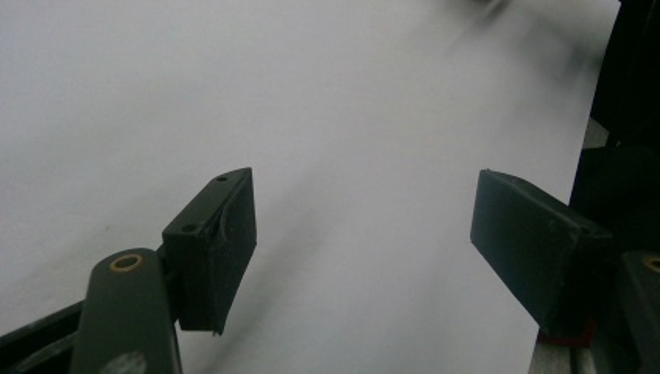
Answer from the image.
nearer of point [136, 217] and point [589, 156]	Point [136, 217].
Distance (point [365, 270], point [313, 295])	28 millimeters.
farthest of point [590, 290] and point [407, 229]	Point [407, 229].
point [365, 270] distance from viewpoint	161 millimeters.
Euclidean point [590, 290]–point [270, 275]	113 millimeters.
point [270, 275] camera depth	147 millimeters.
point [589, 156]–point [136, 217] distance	323 millimeters.
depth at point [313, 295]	149 millimeters.
